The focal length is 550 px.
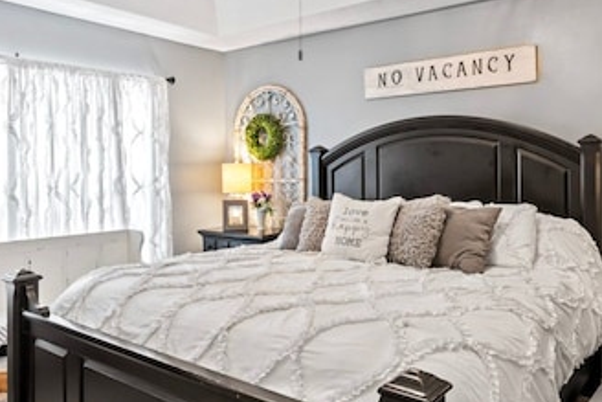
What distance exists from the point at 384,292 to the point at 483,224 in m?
0.95

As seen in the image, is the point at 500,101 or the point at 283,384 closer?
the point at 283,384

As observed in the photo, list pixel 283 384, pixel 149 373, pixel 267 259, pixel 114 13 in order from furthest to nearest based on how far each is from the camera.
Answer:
pixel 114 13, pixel 267 259, pixel 149 373, pixel 283 384

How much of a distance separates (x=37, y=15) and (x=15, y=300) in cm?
233

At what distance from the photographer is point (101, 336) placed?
228cm

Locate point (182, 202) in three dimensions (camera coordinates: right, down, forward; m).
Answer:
(-1.05, 0.00, 5.11)

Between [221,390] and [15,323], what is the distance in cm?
142

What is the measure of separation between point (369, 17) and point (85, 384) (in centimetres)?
307

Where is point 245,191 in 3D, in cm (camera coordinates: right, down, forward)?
(-48, -9, 493)

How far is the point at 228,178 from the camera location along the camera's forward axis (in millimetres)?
4995

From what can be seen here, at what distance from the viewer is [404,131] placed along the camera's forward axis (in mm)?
3945

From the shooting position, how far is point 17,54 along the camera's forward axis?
3.98m

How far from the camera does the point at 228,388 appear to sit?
174cm

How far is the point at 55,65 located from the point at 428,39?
272 cm

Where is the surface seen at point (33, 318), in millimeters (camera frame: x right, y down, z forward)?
(-1188, 521, 2622)

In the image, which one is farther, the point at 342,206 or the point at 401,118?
the point at 401,118

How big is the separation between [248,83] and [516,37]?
2.56 meters

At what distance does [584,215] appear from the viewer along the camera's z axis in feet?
10.3

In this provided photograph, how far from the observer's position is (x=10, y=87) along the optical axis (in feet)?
12.9

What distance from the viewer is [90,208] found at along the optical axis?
439 cm

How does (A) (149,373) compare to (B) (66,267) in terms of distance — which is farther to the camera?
(B) (66,267)

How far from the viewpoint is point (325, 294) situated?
2196 millimetres

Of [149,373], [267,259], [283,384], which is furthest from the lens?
[267,259]
